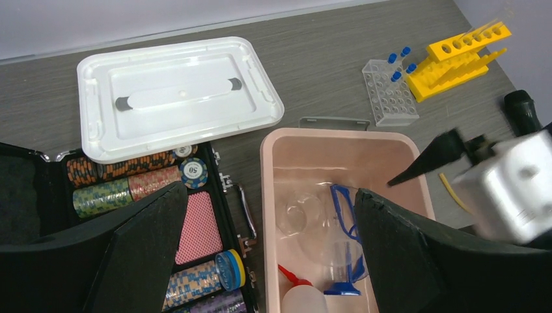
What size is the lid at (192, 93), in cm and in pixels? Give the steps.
Physical size ≈ 29.4 cm
Endpoints: (80, 112), (270, 81)
Size in pixels = √((270 − 80)² + (112 − 81)²) = 193 px
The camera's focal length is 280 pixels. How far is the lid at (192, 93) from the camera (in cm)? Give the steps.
Distance = focal length × physical size / size in pixels = 280 × 29.4 / 193 = 42.7 cm
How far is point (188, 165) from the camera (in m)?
0.421
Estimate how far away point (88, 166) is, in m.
0.376
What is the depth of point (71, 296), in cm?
6.5
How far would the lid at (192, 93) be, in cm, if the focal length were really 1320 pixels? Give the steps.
Distance = focal length × physical size / size in pixels = 1320 × 29.4 / 193 = 201.1 cm
